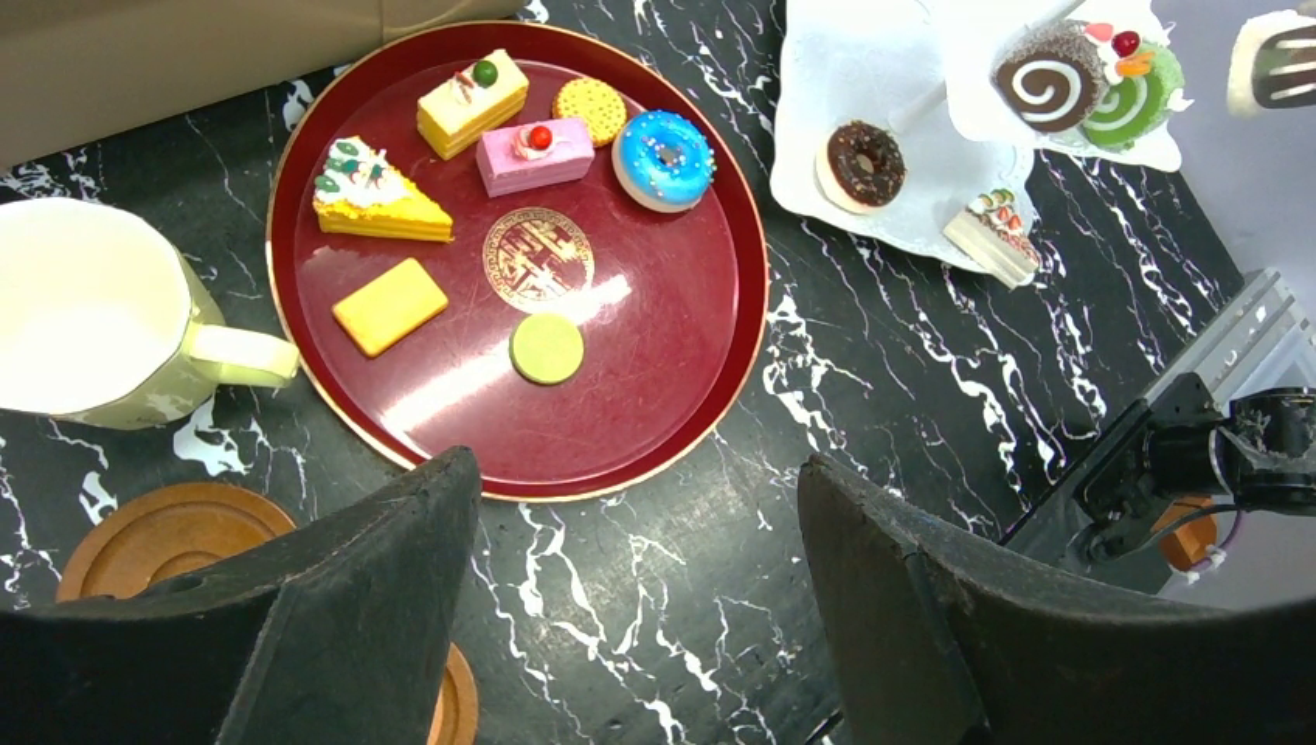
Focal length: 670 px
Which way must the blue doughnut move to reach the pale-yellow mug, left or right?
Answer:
left
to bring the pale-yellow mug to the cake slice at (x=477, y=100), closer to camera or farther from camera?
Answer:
farther
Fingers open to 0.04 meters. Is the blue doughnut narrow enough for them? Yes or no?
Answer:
no
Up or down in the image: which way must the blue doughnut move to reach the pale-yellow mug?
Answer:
down
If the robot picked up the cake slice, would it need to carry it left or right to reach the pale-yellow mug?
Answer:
left
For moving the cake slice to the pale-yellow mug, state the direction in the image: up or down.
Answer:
down
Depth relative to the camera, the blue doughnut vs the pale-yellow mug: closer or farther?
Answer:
farther
